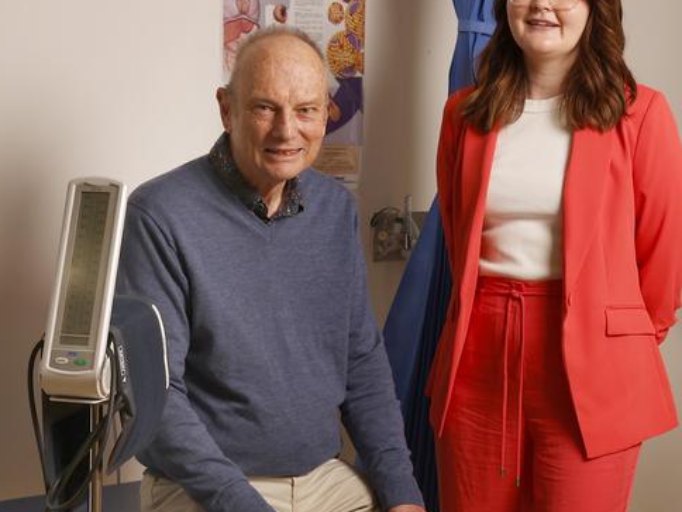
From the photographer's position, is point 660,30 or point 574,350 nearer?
point 574,350

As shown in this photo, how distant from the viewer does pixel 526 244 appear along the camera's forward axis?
239cm

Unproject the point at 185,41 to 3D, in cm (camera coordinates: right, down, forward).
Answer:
(-32, -44, 276)

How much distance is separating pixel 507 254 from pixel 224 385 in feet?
1.91

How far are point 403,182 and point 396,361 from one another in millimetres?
518

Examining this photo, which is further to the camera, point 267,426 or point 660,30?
point 660,30

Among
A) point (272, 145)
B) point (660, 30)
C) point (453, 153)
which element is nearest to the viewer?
point (272, 145)

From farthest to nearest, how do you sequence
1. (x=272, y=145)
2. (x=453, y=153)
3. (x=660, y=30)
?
(x=660, y=30) > (x=453, y=153) > (x=272, y=145)

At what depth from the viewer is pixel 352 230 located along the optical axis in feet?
7.74

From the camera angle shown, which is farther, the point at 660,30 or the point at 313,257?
the point at 660,30

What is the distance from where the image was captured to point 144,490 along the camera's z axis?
2216mm

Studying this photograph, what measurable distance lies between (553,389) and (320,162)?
35.1 inches

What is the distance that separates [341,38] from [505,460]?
3.56ft

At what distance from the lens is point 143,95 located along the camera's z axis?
270cm

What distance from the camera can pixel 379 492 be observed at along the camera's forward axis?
7.60 ft

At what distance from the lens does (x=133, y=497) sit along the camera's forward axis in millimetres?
2485

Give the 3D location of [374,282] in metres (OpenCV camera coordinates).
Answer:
(0.08, 0.06, 3.17)

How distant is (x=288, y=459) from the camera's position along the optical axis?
7.31 feet

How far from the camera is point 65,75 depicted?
8.48 ft

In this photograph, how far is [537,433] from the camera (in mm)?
2384

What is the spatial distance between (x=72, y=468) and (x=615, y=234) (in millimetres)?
1123

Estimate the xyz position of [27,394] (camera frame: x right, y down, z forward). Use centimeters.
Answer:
(-62, 27, 263)

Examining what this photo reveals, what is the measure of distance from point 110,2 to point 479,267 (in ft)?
2.93
